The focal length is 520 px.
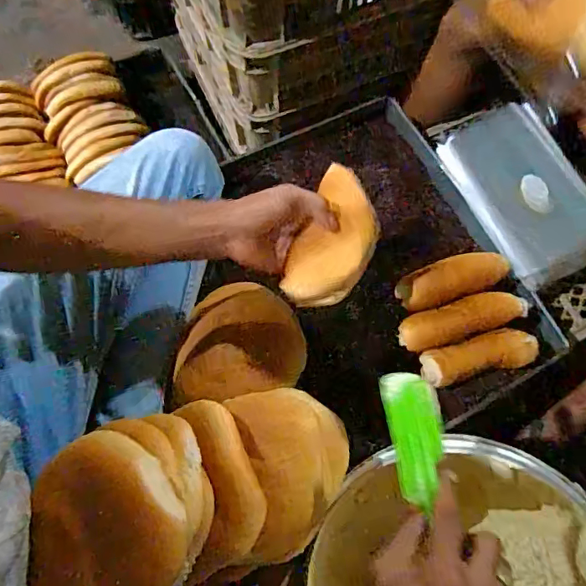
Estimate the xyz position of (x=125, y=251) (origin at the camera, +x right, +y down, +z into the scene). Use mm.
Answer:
(-153, -38, 472)

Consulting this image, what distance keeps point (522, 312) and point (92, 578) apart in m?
0.540

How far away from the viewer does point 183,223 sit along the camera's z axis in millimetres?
487

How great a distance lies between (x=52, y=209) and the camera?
441mm

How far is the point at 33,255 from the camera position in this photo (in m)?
0.440

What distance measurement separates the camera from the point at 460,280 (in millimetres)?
654

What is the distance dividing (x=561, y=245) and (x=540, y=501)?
314mm

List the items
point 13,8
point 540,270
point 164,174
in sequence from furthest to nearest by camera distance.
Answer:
point 13,8
point 540,270
point 164,174

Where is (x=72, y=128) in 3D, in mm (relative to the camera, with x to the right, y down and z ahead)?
(-408, -304, 958)

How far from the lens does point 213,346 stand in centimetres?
57.8

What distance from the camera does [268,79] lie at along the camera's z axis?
2.511 ft

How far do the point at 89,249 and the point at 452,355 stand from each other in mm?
422

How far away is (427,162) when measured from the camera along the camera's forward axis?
2.457 ft

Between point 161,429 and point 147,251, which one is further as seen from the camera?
point 147,251

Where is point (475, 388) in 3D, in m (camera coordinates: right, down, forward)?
(0.228, 0.118, 0.645)

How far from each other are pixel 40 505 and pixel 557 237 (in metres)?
0.642

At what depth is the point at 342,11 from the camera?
69.2cm

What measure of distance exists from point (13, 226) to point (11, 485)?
7.99 inches

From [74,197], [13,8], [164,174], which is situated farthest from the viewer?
[13,8]

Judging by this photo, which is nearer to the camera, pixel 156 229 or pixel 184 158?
pixel 156 229

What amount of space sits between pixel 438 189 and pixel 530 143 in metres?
0.131

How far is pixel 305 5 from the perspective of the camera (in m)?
0.659

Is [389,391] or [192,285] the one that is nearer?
[389,391]
